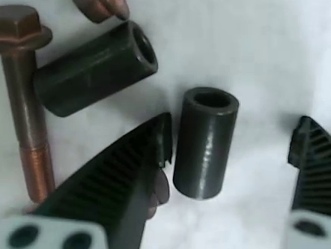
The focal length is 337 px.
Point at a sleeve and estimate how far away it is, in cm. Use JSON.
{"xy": [204, 143], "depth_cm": 10.4}
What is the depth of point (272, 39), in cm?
10.5
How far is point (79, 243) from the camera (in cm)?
7.2
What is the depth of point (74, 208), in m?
0.084
